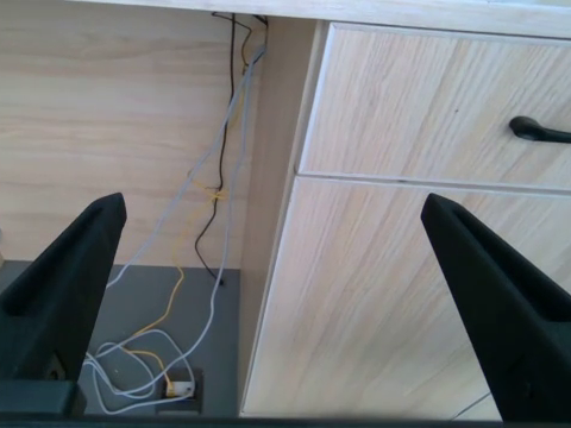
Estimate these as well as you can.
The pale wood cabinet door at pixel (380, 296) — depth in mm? 488 millimeters
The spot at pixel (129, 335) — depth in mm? 1062 millimeters
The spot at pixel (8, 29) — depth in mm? 724 millimeters
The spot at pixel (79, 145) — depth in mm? 904 millimeters
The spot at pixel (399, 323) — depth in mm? 536 millimeters
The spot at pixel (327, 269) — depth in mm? 445 millimeters
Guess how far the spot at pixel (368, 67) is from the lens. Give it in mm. 280 millimeters
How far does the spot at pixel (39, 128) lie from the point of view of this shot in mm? 868 millimeters
